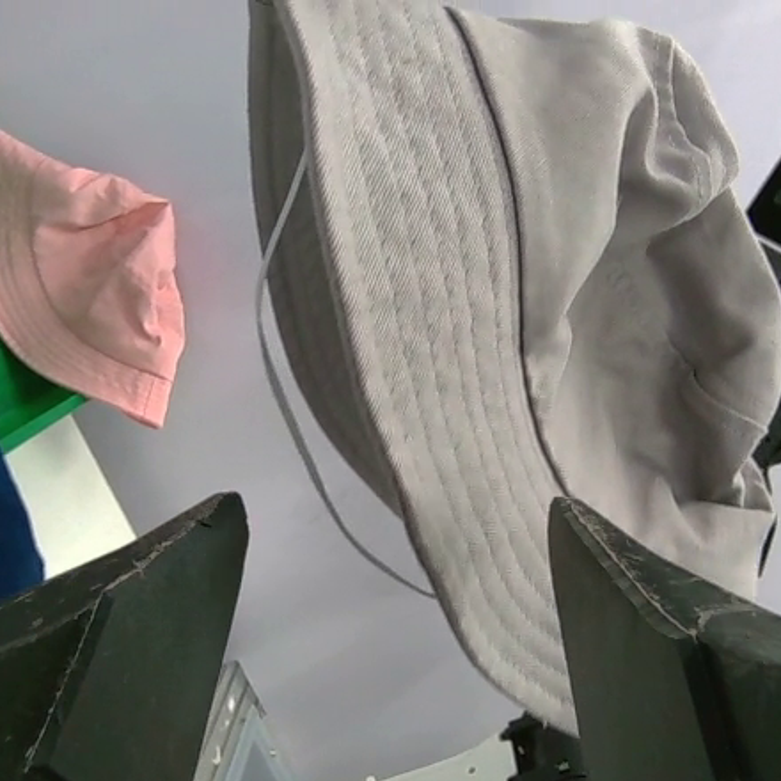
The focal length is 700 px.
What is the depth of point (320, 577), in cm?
83.7
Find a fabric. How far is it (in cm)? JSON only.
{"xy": [526, 293], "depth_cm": 16.4}
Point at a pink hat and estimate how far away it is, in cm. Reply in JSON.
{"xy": [71, 249], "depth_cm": 64.8}
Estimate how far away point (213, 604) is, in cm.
12.8
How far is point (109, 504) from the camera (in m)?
0.729
